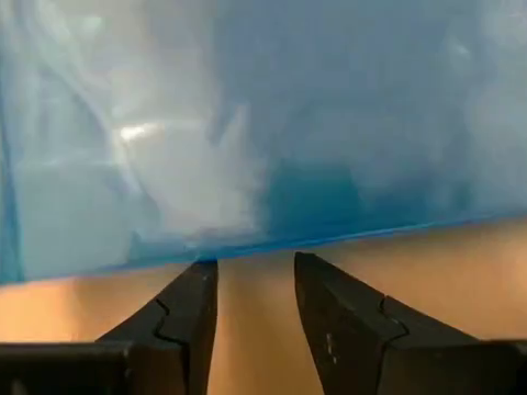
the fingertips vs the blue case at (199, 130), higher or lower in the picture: Lower.
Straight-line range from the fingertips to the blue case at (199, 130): 0.06 m.
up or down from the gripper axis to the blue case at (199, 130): Up.
